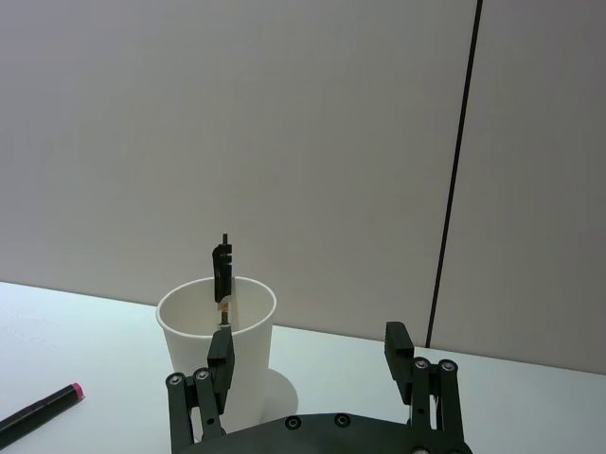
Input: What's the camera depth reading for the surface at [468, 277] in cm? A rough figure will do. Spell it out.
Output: Thirty-seven centimetres.
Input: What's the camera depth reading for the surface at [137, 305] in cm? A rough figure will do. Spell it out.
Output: Forty-seven centimetres.
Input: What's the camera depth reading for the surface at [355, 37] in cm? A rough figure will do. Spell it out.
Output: Thirty-two centimetres.
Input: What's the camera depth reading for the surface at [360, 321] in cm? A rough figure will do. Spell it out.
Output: Forty-two centimetres.
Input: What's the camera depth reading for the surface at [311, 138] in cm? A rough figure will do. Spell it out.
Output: Thirty-six centimetres.
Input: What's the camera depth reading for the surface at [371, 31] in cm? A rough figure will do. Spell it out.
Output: Thirty-one centimetres.
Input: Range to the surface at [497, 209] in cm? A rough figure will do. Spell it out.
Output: Thirty-four centimetres.
